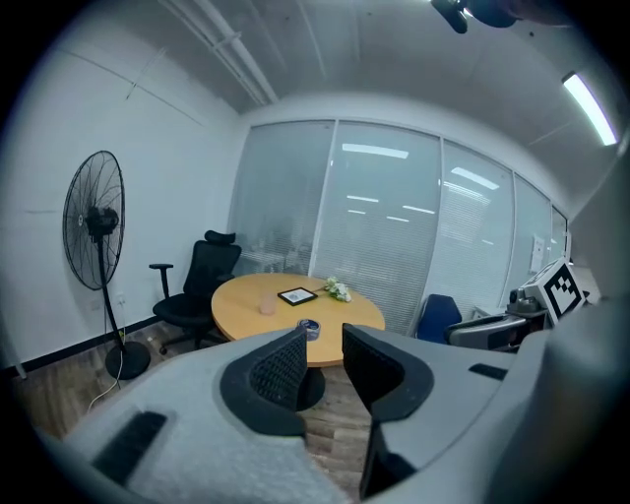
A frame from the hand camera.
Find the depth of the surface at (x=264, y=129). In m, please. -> Estimated at 1.429m.
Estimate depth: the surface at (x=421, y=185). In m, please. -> Roughly 1.120m from the viewpoint.
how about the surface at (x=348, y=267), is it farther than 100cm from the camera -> yes
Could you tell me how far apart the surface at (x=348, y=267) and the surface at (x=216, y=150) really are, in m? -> I'd say 1.922m.
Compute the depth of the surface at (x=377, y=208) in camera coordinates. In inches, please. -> 48.3in, roughly.
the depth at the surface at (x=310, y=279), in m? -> Roughly 1.300m from the viewpoint.
